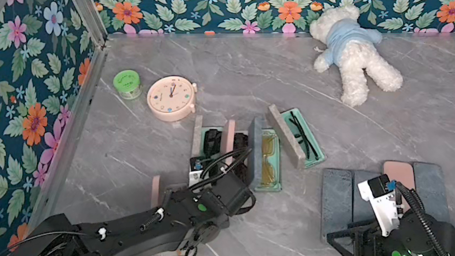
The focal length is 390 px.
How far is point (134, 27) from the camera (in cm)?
124.1
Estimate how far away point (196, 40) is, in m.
1.228
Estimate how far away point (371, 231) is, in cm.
63.6
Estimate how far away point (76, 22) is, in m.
1.142
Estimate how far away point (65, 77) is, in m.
1.089
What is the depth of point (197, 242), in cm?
62.7
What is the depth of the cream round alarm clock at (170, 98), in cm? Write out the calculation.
True span ≈ 13.1 cm
Edge pixels: (146, 98), (195, 98)
Span in pixels = 195 - 146 = 49 px
Distance from the camera = focal length × true span / span in pixels = 390 × 13.1 / 49 = 104.3 cm
